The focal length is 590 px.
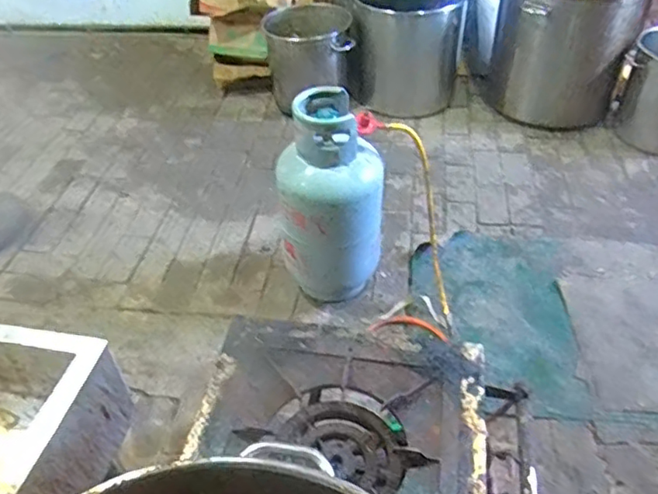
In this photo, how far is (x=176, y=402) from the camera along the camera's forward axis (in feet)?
5.681

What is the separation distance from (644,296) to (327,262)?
109.0 cm

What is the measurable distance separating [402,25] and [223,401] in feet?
6.460

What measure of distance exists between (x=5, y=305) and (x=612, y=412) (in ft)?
6.477

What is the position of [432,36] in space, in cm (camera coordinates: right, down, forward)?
(45.9, -93.3, 259.8)

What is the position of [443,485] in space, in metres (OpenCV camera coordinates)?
(0.215, 0.447, 1.101)

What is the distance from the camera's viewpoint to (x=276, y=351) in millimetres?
1330

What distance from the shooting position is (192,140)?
286.4cm

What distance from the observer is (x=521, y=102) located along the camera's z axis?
274.2cm

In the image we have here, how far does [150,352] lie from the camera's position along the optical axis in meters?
1.864

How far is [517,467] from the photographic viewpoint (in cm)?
122.5

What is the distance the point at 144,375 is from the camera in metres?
1.792

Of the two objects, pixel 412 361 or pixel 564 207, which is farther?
pixel 564 207

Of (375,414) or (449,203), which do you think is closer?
(375,414)

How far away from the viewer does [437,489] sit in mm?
1098

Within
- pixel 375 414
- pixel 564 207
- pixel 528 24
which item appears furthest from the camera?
pixel 528 24

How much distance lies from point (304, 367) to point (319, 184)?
56.5cm

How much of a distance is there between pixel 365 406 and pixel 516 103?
1.976m

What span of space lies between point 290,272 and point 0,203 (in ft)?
4.099

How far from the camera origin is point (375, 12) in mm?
2585

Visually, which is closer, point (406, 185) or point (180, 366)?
point (180, 366)

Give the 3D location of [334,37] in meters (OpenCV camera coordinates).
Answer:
(0.023, -0.937, 2.626)

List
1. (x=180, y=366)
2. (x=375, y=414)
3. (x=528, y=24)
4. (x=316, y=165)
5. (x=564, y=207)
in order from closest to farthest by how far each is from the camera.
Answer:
(x=375, y=414), (x=316, y=165), (x=180, y=366), (x=564, y=207), (x=528, y=24)
